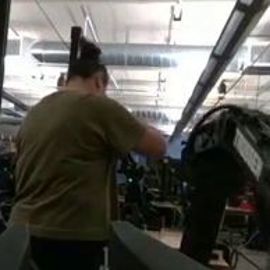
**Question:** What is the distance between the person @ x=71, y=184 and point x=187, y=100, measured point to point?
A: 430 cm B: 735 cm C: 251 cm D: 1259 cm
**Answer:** A: 430 cm

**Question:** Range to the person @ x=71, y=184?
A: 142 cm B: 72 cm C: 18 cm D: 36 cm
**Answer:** A: 142 cm

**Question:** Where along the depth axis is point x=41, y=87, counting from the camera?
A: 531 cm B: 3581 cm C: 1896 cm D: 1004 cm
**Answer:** A: 531 cm

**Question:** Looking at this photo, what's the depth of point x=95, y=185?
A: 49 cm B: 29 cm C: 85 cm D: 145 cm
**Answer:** D: 145 cm

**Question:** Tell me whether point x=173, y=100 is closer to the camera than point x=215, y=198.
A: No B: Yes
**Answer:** A: No

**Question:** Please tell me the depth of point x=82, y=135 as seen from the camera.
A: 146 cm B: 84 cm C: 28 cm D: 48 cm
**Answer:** A: 146 cm

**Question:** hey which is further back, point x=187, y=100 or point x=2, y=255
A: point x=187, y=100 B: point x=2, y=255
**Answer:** A: point x=187, y=100

